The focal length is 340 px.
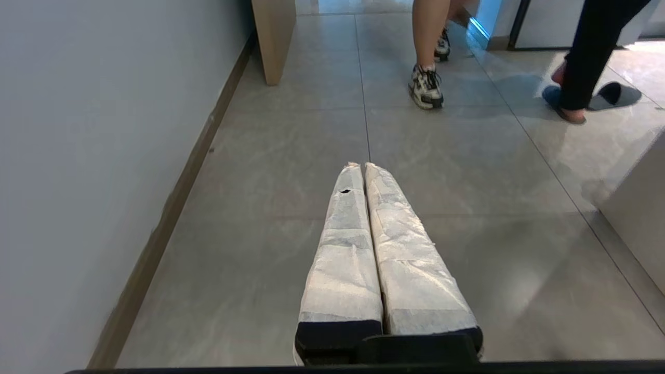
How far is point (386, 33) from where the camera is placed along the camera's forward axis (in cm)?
205.5

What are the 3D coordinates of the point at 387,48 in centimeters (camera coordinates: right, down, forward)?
(30.7, -81.3, 190.2)

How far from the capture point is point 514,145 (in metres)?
1.25

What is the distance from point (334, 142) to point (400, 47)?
0.96 meters

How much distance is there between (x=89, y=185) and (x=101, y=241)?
118mm

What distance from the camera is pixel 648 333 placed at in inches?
29.74

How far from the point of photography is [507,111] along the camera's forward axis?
1403 millimetres

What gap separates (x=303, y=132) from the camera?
133.6 centimetres

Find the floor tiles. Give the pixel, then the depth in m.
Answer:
[290,151], 1.250 m

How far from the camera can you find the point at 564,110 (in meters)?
1.34

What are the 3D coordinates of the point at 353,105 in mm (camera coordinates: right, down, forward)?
(87, -380, 1471)

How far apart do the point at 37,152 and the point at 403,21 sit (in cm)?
217.4

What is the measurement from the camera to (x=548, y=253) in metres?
0.91

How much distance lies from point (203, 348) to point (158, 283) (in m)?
0.23

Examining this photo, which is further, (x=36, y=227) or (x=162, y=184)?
(x=162, y=184)

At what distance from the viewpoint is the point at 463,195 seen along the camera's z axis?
1.07 meters

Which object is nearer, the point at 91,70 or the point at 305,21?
the point at 91,70

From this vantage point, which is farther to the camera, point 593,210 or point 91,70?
point 593,210
